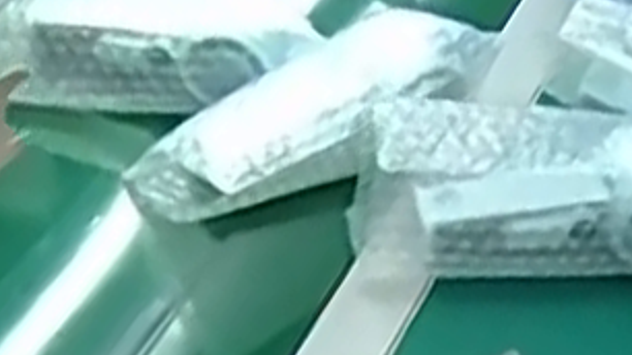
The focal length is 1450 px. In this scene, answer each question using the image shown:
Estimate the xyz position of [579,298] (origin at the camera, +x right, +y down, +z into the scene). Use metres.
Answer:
(0.138, 0.063, 0.756)

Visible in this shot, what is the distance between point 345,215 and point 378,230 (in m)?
0.046

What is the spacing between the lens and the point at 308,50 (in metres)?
0.799

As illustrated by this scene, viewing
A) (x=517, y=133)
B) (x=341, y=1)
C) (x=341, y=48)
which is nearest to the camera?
(x=517, y=133)

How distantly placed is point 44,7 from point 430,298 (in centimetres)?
29.4

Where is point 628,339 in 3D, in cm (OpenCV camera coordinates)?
(16.8, 8.7, 77.5)

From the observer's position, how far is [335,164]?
0.762 meters

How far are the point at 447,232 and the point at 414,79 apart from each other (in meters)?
0.106

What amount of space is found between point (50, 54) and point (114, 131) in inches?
2.49

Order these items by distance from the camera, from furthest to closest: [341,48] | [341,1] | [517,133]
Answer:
[341,1] > [341,48] > [517,133]

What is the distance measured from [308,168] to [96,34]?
15.9cm

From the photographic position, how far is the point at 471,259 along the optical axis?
73.0 centimetres

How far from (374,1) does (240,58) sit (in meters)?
0.259

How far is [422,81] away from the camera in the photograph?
2.637ft

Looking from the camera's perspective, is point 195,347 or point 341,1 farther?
point 341,1

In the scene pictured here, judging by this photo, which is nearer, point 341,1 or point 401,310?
point 401,310

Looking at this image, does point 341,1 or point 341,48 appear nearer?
point 341,48

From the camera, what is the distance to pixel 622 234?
2.430 feet

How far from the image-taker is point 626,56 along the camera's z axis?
0.813m

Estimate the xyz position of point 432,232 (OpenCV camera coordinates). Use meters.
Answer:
(0.060, 0.028, 0.749)

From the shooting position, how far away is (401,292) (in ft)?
2.452

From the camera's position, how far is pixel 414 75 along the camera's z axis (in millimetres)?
809

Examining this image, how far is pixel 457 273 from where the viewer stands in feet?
2.404
